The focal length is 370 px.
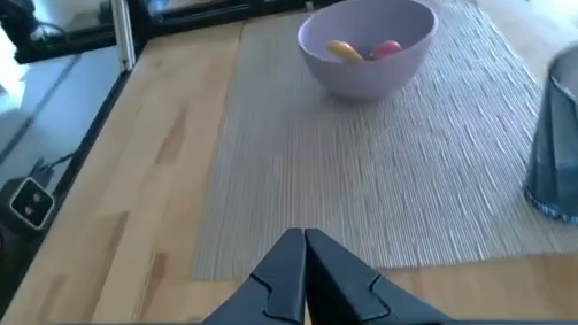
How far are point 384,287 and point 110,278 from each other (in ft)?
1.101

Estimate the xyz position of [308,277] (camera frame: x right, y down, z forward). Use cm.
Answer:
(0.5, 2.7, 8.8)

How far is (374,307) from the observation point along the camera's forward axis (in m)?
0.062

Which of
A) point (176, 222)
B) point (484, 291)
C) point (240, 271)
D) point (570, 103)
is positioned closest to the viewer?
point (570, 103)

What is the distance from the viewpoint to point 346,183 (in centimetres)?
36.2

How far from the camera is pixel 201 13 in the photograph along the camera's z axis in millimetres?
691

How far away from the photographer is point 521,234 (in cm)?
29.6

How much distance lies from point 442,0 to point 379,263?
46.1 cm

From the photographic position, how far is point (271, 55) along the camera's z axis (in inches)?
22.09

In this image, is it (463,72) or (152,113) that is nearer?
(463,72)

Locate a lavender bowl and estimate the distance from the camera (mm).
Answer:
[368, 46], 478 mm

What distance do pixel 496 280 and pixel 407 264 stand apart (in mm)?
63

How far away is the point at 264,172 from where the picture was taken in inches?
15.45

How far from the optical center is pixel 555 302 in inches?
10.25

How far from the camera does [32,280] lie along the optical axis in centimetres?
34.9

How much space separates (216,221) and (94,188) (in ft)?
0.564

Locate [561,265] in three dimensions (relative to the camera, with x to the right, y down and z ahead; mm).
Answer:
(198, 76, 276)

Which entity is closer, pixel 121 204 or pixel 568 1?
pixel 121 204
